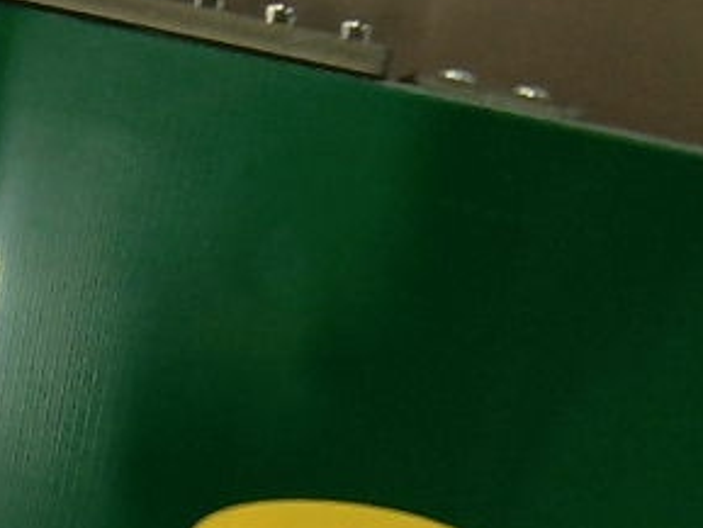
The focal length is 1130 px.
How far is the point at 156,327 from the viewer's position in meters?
0.216

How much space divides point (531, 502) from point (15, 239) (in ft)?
0.375

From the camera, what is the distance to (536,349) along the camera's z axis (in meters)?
0.226

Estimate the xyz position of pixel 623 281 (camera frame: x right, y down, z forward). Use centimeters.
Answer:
(5.2, 0.4, 22.7)

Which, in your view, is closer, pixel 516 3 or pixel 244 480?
pixel 244 480

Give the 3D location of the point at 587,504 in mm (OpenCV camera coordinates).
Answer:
(47, 49, 230)

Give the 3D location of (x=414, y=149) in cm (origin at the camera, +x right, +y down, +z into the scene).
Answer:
(1.2, -2.1, 21.9)

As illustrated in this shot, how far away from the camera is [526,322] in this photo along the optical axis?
225mm

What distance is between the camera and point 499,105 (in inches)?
8.71

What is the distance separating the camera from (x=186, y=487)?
0.716 feet

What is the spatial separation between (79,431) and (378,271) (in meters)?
0.066

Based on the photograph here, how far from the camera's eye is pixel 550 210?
224mm

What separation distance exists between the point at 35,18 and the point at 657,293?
12.9 centimetres

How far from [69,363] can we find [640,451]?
0.377 feet

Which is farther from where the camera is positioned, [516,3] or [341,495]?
[516,3]

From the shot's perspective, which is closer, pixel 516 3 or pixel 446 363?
pixel 446 363

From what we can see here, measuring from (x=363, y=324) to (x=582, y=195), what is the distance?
4.8 centimetres

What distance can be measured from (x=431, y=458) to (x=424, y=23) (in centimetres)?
11.4

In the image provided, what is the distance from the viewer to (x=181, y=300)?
0.709 feet

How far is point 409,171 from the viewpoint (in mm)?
220

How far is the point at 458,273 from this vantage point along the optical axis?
0.730 ft
